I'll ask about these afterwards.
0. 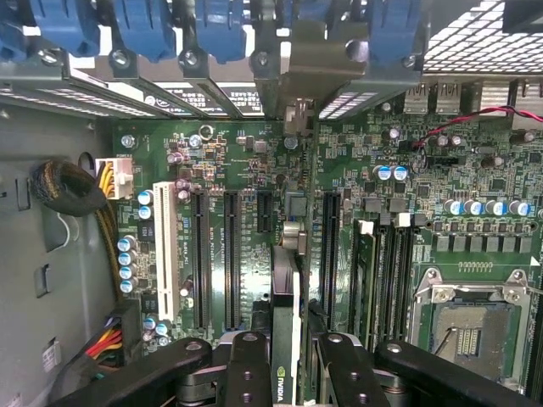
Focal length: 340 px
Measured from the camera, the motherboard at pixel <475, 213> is 200 mm away.
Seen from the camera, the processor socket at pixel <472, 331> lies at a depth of 219 mm.
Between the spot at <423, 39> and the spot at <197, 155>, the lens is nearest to the spot at <423, 39>.
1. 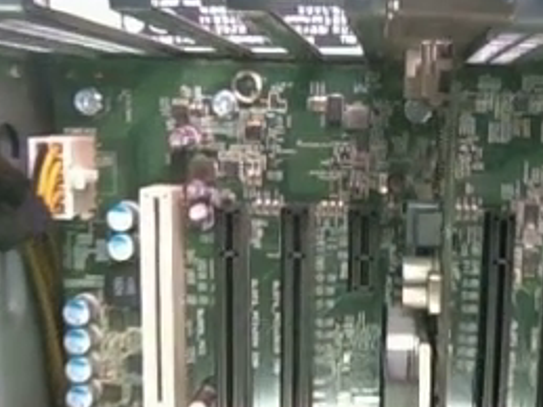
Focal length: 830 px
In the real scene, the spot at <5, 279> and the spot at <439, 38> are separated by 149 mm, point to point.
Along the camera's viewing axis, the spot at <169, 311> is 251 mm out.
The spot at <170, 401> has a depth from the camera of 253 mm.
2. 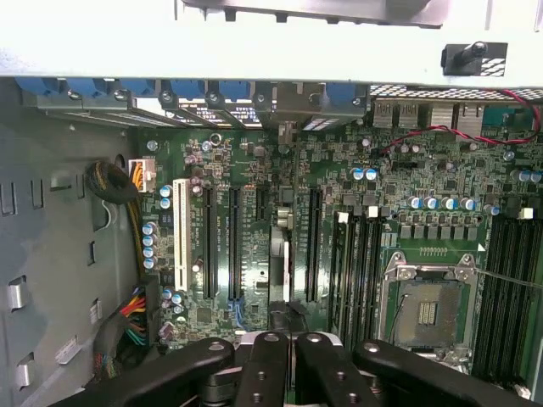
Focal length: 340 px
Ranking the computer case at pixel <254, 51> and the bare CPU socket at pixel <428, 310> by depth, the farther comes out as the bare CPU socket.
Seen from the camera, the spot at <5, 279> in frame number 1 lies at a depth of 250 mm.
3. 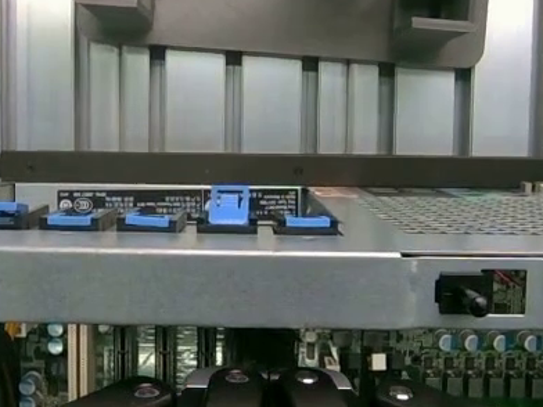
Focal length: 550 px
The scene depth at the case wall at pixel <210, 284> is 117 mm.
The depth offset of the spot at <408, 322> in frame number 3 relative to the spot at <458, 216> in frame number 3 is -57 mm.
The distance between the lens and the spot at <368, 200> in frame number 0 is 204 mm.
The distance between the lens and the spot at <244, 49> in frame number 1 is 235 mm.
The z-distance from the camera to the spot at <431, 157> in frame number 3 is 274 mm.
